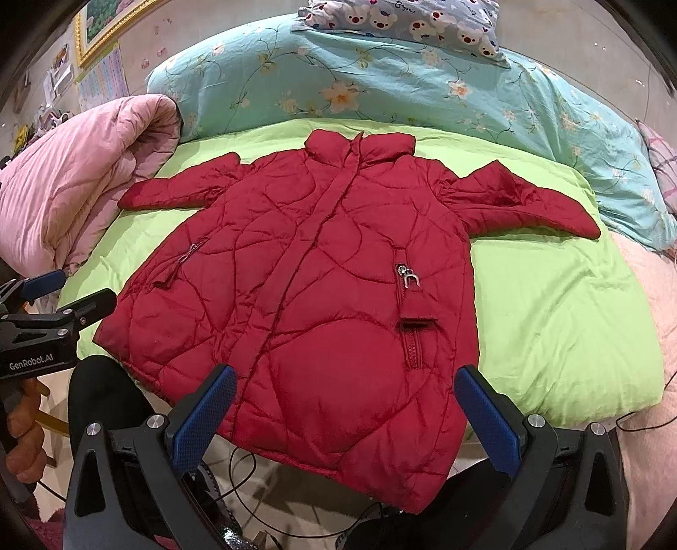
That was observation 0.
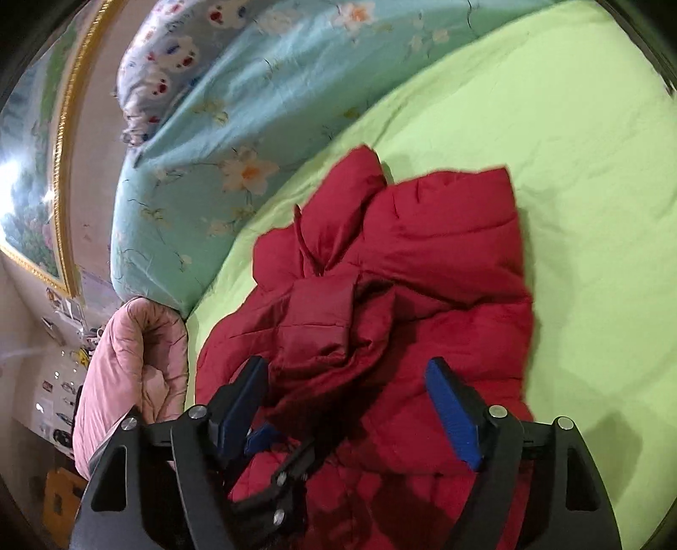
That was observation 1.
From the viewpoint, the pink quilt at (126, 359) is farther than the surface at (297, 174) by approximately 129 mm.
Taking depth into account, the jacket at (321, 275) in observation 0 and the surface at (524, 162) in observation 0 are 616 mm apart.
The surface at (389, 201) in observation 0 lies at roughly 342 mm from the camera.
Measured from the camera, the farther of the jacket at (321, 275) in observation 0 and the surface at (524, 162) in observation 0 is the surface at (524, 162) in observation 0.
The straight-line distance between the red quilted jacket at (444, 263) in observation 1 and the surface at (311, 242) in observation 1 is 193 mm.
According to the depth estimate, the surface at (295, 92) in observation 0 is 567 mm from the camera.
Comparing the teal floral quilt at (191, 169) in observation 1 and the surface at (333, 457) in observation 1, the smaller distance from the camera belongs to the surface at (333, 457) in observation 1.
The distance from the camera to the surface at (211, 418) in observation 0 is 78 mm.
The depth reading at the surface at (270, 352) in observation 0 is 217 mm.
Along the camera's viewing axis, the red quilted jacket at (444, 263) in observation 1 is 142 mm out.
